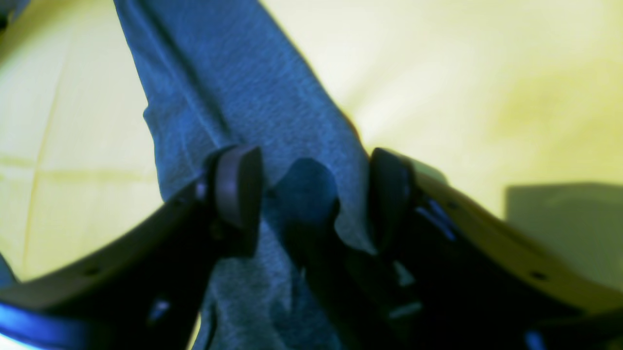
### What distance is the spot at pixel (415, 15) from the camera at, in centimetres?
Approximately 12.0 centimetres.

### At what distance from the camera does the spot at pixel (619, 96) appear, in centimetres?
That's 8.8 centimetres.

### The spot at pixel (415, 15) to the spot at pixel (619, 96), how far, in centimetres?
Looks like 8.0 centimetres.

